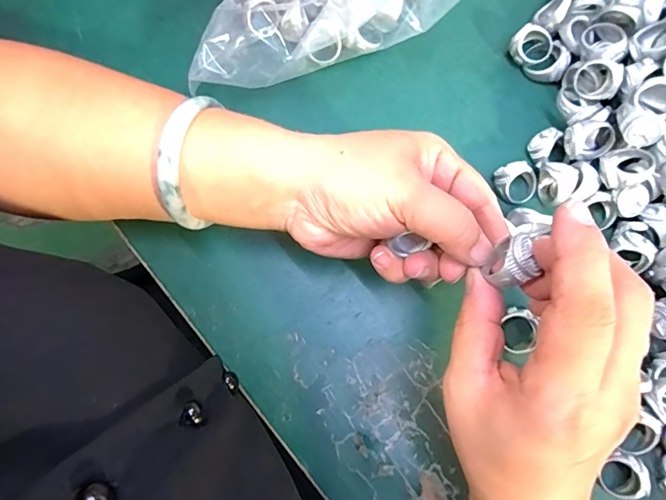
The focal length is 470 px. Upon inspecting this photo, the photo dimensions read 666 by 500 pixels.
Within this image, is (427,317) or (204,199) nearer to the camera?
(204,199)

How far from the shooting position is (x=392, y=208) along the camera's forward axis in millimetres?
202

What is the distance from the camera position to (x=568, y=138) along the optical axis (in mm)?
282

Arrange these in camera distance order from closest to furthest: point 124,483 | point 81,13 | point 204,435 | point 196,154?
1. point 124,483
2. point 204,435
3. point 196,154
4. point 81,13

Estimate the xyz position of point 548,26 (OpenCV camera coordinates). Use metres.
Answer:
(0.138, -0.144, 0.302)

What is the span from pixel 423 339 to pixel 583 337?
131mm

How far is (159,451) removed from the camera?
0.168m

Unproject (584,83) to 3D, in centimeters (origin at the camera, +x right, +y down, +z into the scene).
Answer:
(16.0, -10.7, 30.0)

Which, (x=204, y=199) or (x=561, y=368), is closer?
(x=561, y=368)

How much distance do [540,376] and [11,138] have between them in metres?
0.250

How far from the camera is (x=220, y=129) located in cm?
22.4

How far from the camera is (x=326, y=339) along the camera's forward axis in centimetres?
27.9

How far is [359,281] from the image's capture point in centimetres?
28.6

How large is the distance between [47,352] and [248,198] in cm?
10.4

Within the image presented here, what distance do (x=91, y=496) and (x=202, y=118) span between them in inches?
6.38

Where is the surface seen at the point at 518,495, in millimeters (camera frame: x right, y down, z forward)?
(72, 95, 185)

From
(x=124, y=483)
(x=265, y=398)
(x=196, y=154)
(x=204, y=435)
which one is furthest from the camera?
(x=265, y=398)

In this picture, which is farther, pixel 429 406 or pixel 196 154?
pixel 429 406

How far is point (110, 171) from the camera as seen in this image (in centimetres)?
22.4

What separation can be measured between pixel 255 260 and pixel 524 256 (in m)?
0.153

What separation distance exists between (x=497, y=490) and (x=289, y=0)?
29.2cm

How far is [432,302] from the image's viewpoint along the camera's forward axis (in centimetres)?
28.6

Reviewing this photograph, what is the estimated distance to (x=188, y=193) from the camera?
0.231 meters
